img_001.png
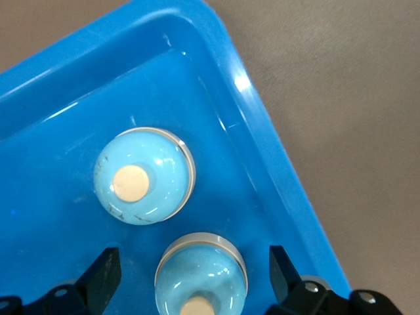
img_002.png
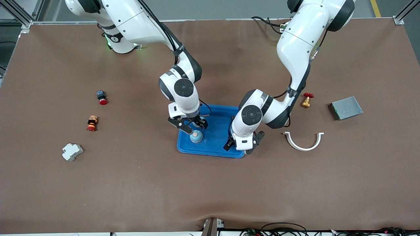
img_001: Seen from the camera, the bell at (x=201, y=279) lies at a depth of 149 mm.
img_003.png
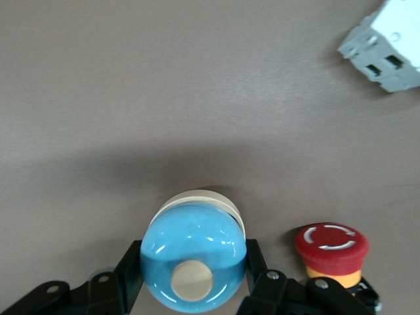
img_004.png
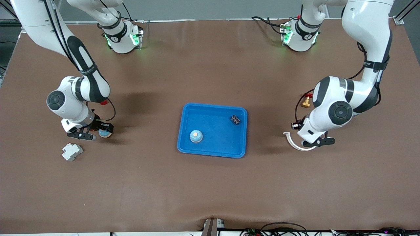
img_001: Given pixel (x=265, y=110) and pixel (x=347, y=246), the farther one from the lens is pixel (x=347, y=246).
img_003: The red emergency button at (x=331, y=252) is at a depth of 136 mm.
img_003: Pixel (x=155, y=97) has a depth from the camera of 157 mm.
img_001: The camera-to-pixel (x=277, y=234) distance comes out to 178 mm.
